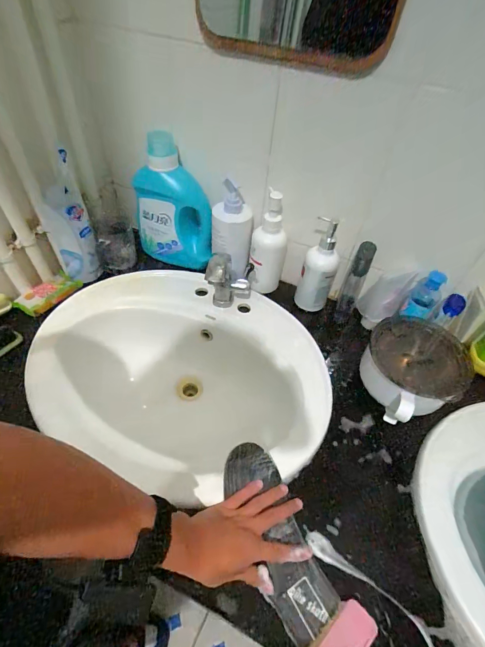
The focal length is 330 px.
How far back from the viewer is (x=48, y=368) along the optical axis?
1.938 ft

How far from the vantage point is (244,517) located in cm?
42.9

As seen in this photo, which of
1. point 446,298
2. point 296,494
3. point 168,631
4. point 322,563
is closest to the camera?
point 322,563

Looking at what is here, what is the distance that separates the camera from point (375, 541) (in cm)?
44.3

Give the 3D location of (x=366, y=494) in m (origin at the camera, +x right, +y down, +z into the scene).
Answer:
(0.181, 0.250, 0.482)

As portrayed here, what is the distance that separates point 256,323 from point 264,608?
17.40 inches

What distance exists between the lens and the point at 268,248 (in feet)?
2.138

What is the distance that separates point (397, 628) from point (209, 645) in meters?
0.796

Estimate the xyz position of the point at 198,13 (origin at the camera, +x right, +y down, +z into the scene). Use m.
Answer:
(-0.063, -0.442, 0.468)

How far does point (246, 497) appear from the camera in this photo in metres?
0.450

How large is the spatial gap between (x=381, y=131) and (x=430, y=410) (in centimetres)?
45.2

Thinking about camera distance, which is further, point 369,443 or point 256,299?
point 256,299

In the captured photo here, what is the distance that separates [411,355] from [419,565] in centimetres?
29.2

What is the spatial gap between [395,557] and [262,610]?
0.613 feet

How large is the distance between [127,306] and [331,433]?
1.513 feet

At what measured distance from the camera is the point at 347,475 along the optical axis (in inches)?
19.55

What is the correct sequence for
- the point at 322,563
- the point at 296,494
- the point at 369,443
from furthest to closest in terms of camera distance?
the point at 369,443
the point at 296,494
the point at 322,563

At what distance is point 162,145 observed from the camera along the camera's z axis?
0.697 m

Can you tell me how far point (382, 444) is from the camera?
53.2 centimetres

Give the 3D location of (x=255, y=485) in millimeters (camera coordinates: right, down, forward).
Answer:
(18, 225, 457)

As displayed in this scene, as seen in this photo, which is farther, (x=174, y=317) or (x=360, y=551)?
(x=174, y=317)

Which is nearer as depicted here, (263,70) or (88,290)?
(263,70)

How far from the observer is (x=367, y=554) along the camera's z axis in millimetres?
433
